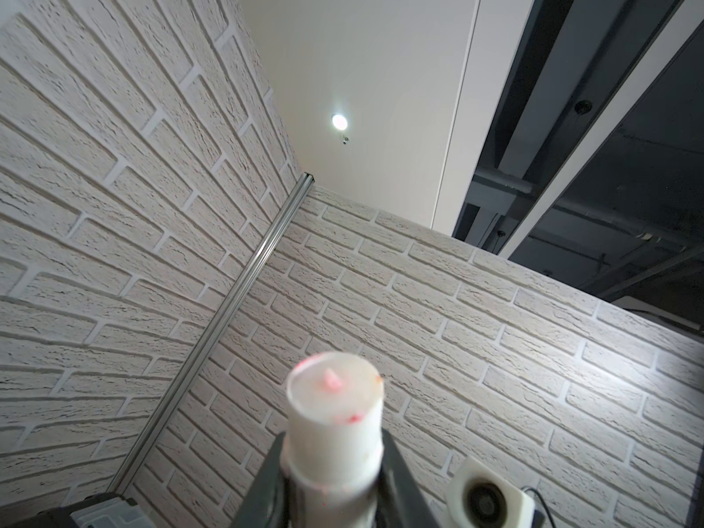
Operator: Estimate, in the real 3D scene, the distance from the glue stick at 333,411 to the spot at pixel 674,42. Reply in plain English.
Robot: The straight-line distance between the glue stick at 333,411 and the spot at pixel 674,42 is 1.651 meters.
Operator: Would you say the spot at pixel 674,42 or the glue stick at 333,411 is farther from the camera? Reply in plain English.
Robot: For the spot at pixel 674,42 versus the glue stick at 333,411, the deeper object is the spot at pixel 674,42.
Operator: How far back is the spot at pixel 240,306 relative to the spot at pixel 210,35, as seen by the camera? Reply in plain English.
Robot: The distance from the camera to the spot at pixel 240,306 exceeds that to the spot at pixel 210,35 by 0.288 meters.
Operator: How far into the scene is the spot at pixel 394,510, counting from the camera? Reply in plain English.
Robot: Seen from the camera, the spot at pixel 394,510 lies at a depth of 0.063 meters.
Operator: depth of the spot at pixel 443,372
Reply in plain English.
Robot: The camera is separated from the spot at pixel 443,372 by 0.636 meters.
